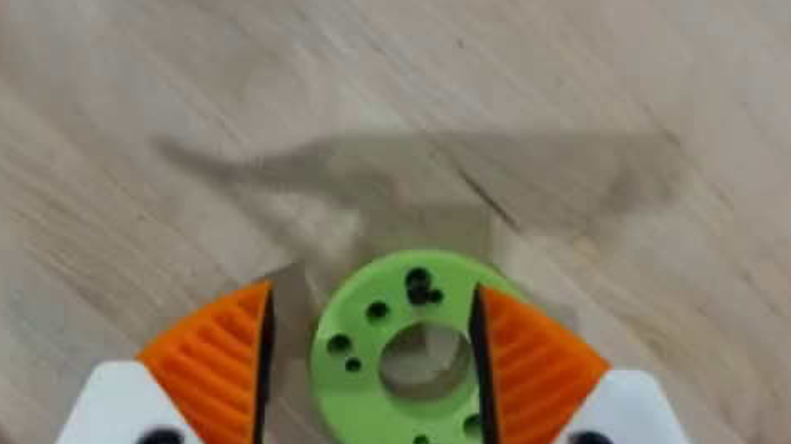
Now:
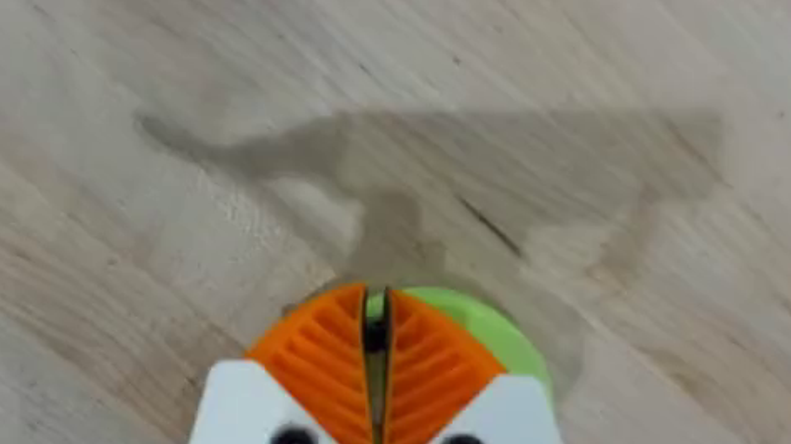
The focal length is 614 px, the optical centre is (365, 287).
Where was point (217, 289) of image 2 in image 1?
[236, 246]
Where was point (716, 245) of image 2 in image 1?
[686, 222]
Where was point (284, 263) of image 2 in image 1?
[298, 225]
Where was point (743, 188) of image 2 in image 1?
[710, 172]
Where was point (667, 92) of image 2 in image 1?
[646, 83]
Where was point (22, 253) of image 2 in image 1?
[58, 207]
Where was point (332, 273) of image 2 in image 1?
[342, 237]
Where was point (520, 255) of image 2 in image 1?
[512, 224]
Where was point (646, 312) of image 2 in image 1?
[622, 281]
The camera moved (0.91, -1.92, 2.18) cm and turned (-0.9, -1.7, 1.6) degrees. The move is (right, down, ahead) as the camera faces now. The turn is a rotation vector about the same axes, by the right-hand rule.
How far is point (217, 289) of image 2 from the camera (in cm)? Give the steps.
In image 1: (236, 246)
Lens distortion: small
Without the rotation = (236, 246) rotated by (0.9, 1.7, -1.6) degrees = (254, 240)
Disparity in y = 240 − 289 = -49 px
Pixels from centre = 240 − 287 = -47 px
Depth = (focal length × move down − pixels from centre × move ahead) ÷ disparity = (614 × (-1.92) − (-47) × 2.18) ÷ (-49) = (-1178.88 − (-102.46)) ÷ (-49) = -1076.42 ÷ (-49) = 22.0 cm
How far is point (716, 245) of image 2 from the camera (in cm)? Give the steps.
In image 1: (686, 222)
Lens distortion: small
Without the rotation = (686, 222) rotated by (0.9, 1.7, -1.6) degrees = (708, 202)
Disparity in y = 202 − 245 = -43 px
Pixels from centre = 202 − 287 = -85 px
Depth = (focal length × move down − pixels from centre × move ahead) ÷ disparity = (614 × (-1.92) − (-85) × 2.18) ÷ (-43) = (-1178.88 − (-185.3)) ÷ (-43) = -993.58 ÷ (-43) = 23.1 cm
